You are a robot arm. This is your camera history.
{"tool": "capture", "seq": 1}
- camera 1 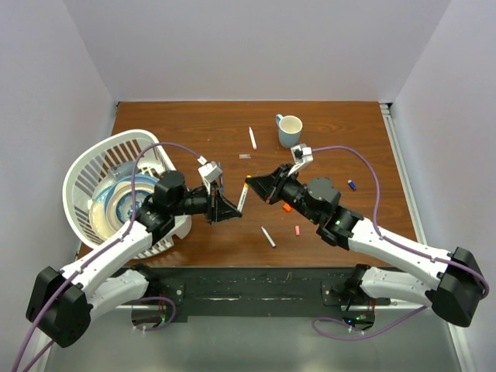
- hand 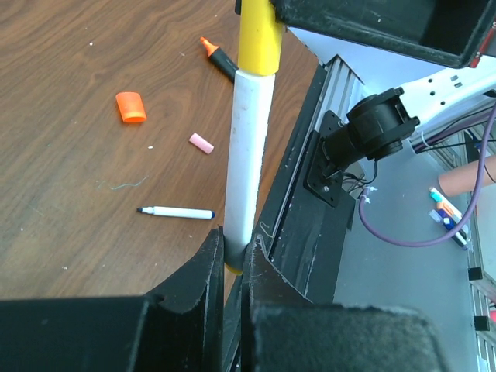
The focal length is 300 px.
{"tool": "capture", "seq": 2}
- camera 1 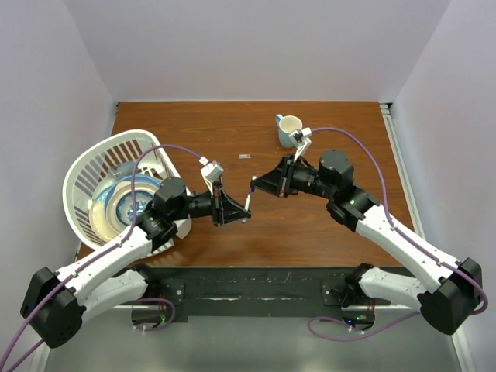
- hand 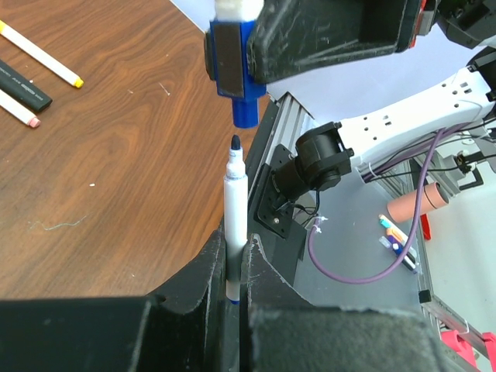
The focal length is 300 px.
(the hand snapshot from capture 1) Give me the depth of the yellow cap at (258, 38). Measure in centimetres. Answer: About 8.1 cm.
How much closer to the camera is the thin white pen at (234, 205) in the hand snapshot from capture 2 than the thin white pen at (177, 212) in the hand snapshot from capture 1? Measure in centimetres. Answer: 21.2 cm.
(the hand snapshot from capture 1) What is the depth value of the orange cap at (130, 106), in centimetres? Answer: About 33.1 cm.
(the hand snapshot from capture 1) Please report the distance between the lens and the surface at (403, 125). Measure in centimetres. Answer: About 40.3 cm.
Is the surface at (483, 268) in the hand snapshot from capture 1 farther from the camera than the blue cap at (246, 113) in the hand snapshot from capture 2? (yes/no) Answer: Yes.
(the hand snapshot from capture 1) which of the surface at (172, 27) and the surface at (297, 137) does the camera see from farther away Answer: The surface at (297, 137).
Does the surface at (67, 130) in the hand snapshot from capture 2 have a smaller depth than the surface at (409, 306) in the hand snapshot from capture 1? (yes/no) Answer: Yes.
